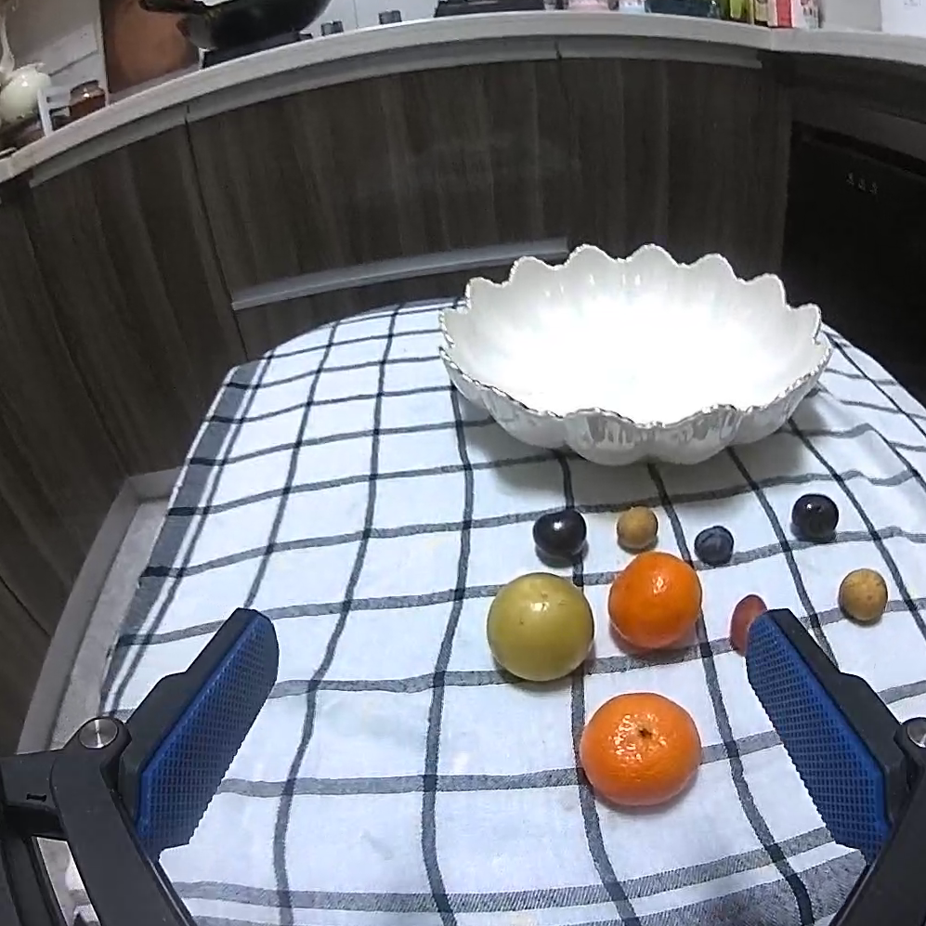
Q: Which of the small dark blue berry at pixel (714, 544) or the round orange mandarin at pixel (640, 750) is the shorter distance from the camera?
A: the round orange mandarin
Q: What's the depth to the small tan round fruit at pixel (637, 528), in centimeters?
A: ~29.9 centimeters
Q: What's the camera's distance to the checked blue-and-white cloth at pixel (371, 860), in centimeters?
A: ~17.8 centimeters
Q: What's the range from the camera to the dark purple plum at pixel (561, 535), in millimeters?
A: ~297 millimeters
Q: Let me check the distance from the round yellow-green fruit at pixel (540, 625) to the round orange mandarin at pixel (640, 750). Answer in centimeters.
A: ~6.8 centimeters
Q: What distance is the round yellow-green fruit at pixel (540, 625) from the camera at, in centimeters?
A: ~22.8 centimeters
